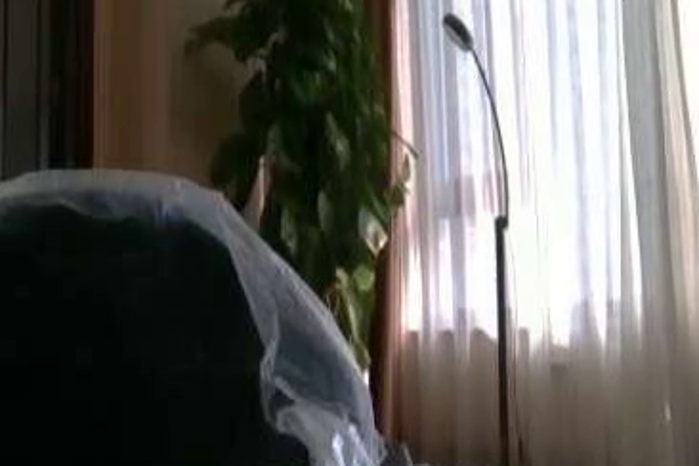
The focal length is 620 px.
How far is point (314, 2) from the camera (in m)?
2.13
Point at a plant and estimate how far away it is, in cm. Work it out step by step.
Pixel: (316, 130)
Edge pixels: (212, 167), (384, 116)
Size in the image = sqrt((384 - 212)^2 + (167 - 116)^2) = 179 px
True size: about 63.9 cm
Distance = focal length * true size / size in the image = 620 * 63.9 / 179 = 221.3 cm
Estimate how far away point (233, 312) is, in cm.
22.1
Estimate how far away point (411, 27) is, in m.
2.86
